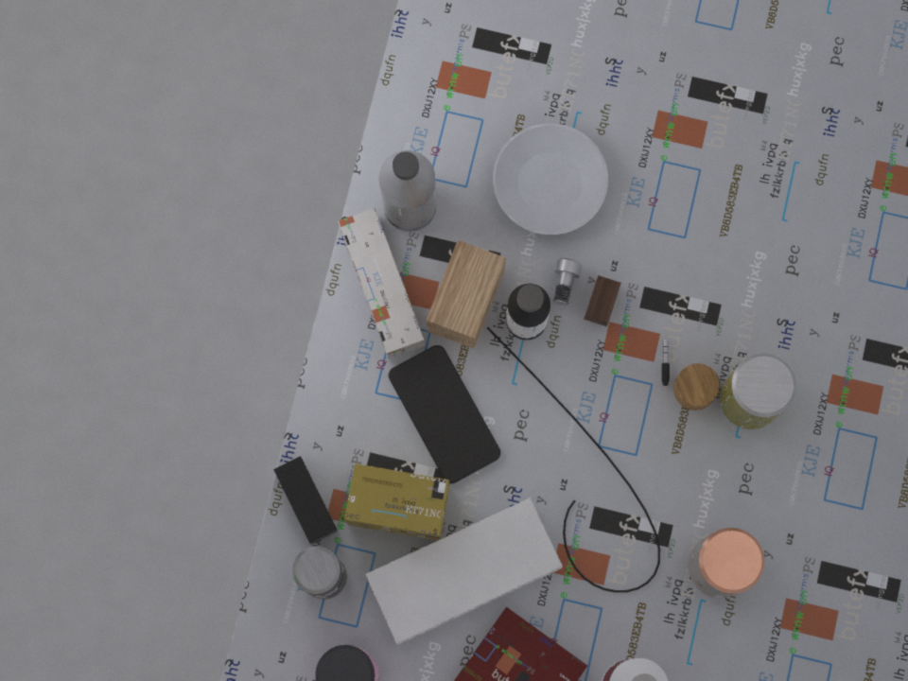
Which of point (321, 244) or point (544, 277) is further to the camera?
point (321, 244)

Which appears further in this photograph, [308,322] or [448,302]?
[308,322]

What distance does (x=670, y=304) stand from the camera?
7.287 feet

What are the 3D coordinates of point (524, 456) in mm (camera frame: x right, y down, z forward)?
(84, 139, 2187)

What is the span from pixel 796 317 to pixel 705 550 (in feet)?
1.105

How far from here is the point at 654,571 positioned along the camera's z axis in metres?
2.161

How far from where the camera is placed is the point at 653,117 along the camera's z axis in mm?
2265

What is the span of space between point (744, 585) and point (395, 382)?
478mm

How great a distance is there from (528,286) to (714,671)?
0.502 metres

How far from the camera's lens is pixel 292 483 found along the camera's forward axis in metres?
2.156

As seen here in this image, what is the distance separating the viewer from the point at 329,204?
3090 mm

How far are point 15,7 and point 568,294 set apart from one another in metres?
1.408

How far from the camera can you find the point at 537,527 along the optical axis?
2.127 meters

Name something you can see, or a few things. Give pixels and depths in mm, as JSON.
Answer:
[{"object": "bolt", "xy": [566, 279], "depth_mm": 2202}, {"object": "cylinder", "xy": [696, 387], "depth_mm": 2168}]

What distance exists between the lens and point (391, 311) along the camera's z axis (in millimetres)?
2180

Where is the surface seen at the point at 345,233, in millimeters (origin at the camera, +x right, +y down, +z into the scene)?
(-130, -129, 2199)

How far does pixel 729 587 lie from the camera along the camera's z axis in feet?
6.719
